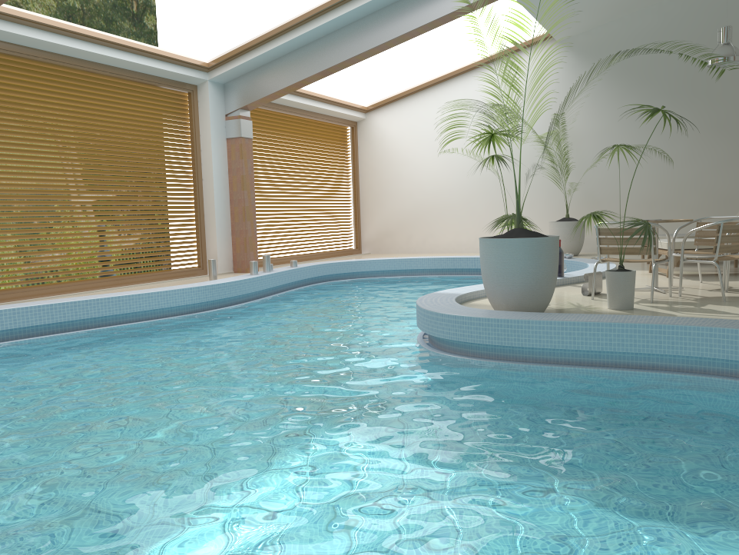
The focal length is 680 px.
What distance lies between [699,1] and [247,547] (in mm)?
13087

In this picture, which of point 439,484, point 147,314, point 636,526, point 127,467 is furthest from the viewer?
point 147,314

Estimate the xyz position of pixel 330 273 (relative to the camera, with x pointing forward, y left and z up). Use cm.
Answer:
(1185, 67, 7)

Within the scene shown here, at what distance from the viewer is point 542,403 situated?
3954 mm

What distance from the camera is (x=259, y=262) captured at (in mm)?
12306

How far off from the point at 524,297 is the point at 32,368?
3960 millimetres

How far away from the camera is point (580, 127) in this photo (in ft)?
43.7

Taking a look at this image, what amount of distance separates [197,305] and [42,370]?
317 cm

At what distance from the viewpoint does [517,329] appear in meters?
4.95

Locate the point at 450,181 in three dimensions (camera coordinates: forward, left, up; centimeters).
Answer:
(1464, -174, 206)

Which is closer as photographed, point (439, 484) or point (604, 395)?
point (439, 484)

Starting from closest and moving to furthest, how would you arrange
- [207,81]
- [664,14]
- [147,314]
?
[147,314] → [207,81] → [664,14]

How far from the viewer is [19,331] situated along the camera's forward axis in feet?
22.5

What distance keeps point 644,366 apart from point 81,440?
3.59 m

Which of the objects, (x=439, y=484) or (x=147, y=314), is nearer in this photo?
(x=439, y=484)

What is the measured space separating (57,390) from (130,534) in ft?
8.43

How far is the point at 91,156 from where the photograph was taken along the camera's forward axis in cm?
931

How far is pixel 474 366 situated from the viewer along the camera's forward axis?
4.97 meters

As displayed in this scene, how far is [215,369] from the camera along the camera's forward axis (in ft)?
16.9

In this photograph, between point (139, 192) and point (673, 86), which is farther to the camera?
point (673, 86)

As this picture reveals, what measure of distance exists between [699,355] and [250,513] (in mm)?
3197

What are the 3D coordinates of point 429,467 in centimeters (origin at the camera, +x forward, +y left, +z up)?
(301, -26, -84)

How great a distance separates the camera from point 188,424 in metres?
3.78
